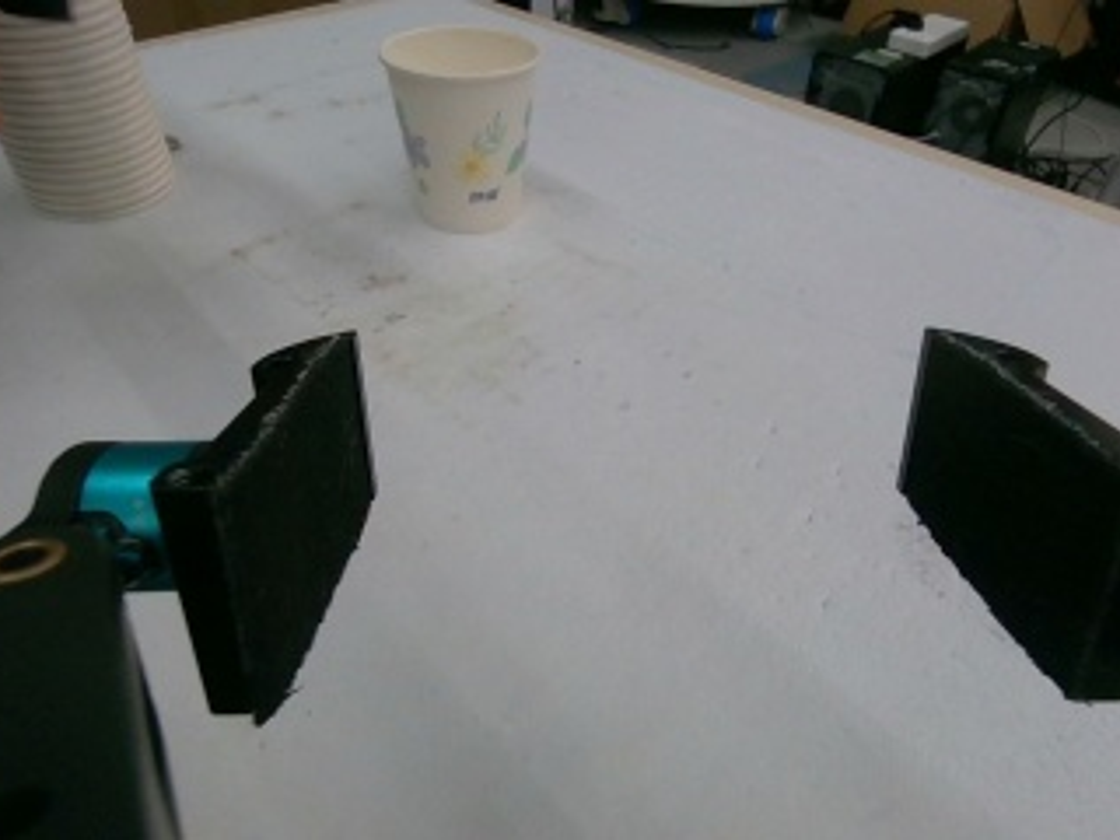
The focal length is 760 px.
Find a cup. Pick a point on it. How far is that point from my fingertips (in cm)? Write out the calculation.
Where the fingertips would meet: pixel (637, 463), depth ≈ 11.2 cm
Cup: pixel (446, 96), depth ≈ 33.4 cm
Ahead = object depth - fingertip depth = 33.4 - 11.2 = 22.2 cm
Right of the fingertips ≈ -6.6 cm
Down from the fingertips ≈ -14.8 cm
Straight-line distance = √(ahead² + right² + down²) = √(22.2² + (-6.6)² + (-14.8)²) = 27.5 cm
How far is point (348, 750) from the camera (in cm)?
19.1
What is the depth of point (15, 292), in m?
0.332
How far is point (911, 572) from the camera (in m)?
0.239
